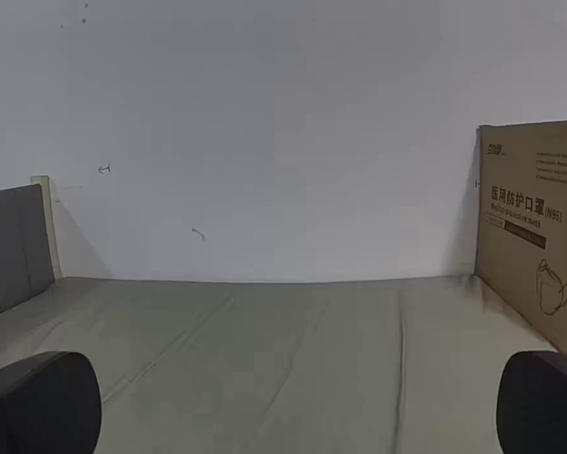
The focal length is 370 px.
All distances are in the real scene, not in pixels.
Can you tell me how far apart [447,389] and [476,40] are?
1.037 m

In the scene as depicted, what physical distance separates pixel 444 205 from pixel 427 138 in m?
0.225

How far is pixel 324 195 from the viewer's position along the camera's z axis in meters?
1.131

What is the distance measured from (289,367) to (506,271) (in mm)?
672

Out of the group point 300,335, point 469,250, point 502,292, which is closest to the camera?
point 300,335

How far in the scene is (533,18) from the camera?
0.932 meters

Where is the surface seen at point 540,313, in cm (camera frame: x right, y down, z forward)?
(61.1, 22.5, 72.6)

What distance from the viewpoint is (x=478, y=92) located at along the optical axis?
1020 millimetres

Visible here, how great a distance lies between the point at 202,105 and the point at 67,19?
656 millimetres

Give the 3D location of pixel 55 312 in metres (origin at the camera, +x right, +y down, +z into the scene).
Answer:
(-0.667, 0.265, 0.932)

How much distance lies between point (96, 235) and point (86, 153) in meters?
0.290

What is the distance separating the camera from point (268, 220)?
1158 mm

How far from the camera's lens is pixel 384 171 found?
1.104m

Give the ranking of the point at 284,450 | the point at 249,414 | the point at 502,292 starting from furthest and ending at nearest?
the point at 502,292 > the point at 249,414 > the point at 284,450

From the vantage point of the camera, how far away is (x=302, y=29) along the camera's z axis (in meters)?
1.022

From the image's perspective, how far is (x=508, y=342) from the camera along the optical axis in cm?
69.8

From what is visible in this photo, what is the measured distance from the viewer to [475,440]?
44.8 centimetres

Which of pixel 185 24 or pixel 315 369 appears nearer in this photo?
pixel 315 369

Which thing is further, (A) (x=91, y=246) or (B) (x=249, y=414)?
(A) (x=91, y=246)

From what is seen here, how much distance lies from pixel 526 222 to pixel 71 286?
4.644 feet

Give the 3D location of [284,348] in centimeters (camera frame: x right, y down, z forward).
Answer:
(0.0, 26.7, 78.0)

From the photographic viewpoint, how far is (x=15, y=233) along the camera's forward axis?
99.5 centimetres

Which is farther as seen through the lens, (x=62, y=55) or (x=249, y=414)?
(x=62, y=55)
